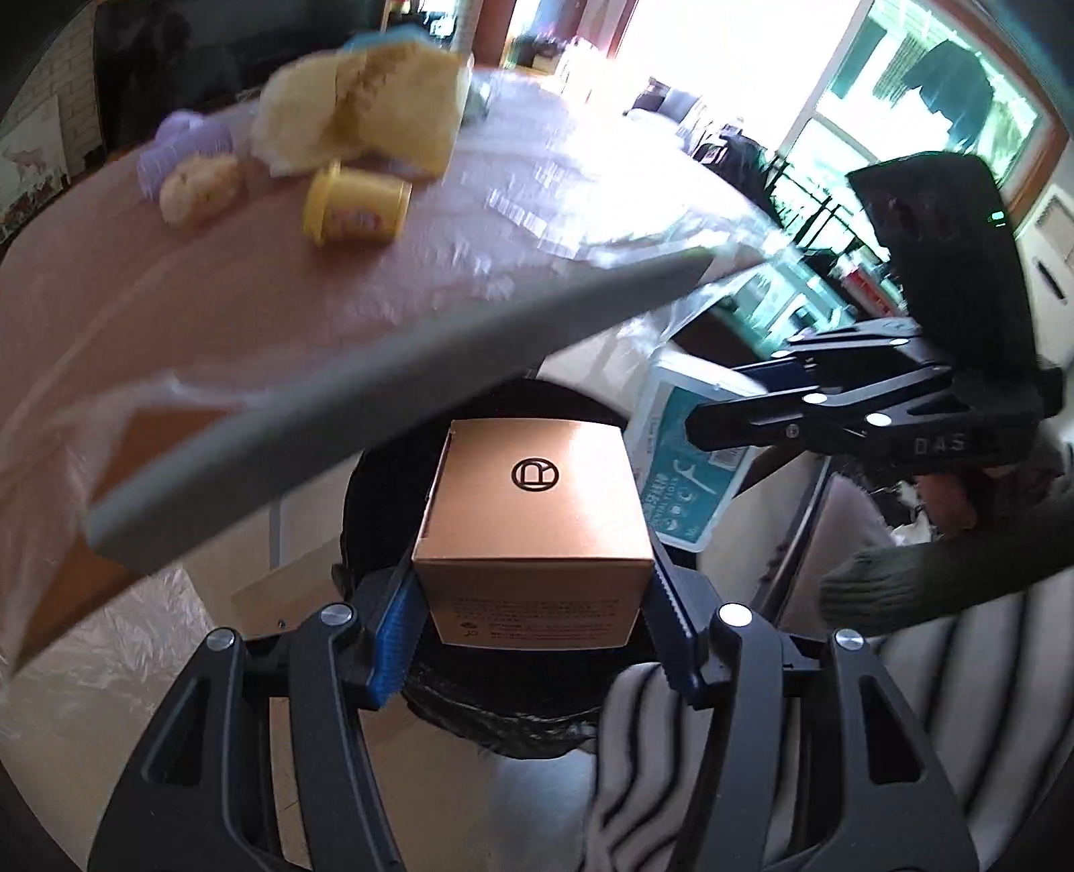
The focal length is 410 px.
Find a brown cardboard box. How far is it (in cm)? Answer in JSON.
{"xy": [537, 496], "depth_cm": 10.7}
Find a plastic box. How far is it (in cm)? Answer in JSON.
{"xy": [676, 483], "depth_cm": 17.7}
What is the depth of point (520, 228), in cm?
18.6
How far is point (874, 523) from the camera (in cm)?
82.2
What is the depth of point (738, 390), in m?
0.15
